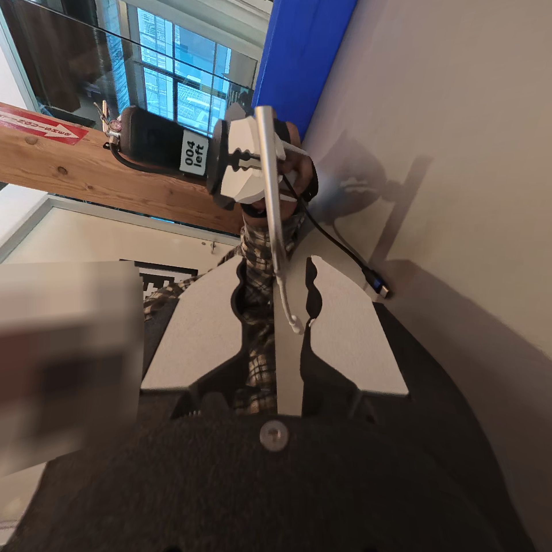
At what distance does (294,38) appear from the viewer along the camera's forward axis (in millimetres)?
340

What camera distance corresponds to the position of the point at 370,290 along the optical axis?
19.4 centimetres

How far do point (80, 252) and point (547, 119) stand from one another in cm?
257.3

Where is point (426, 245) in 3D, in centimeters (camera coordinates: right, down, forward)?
(9.8, -2.0, 15.0)

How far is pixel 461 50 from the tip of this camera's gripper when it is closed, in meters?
0.183

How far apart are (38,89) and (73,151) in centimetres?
282.6

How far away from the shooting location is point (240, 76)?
3.985m

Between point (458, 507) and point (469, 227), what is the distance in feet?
0.431

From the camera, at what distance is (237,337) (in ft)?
0.252

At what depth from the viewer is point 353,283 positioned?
10.3cm

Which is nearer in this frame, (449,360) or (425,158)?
(449,360)

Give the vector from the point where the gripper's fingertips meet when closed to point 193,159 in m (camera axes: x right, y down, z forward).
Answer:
(-0.090, -0.119, 0.111)

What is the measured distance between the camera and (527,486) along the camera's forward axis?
0.089 meters

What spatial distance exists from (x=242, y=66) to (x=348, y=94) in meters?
4.920

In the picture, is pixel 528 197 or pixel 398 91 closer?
pixel 528 197

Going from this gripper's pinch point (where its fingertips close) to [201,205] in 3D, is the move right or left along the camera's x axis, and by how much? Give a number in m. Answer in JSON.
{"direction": "left", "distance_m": 0.267}

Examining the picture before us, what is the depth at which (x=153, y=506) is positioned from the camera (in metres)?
0.040

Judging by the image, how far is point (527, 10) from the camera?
11.8cm

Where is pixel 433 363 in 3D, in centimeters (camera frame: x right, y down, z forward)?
(4.7, 2.6, 7.0)

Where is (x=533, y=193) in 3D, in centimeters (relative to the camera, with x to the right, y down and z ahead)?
(11.4, -3.6, 10.2)

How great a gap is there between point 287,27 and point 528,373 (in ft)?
1.528

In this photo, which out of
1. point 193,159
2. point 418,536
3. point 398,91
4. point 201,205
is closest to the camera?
point 418,536

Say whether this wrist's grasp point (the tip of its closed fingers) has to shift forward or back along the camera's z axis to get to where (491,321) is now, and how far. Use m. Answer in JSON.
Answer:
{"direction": "back", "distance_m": 0.034}

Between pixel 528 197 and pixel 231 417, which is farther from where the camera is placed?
pixel 528 197

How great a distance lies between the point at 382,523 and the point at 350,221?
0.763ft

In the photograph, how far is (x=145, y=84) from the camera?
3.743m

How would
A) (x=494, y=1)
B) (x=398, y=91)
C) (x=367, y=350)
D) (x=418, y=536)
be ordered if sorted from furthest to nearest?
1. (x=398, y=91)
2. (x=494, y=1)
3. (x=367, y=350)
4. (x=418, y=536)
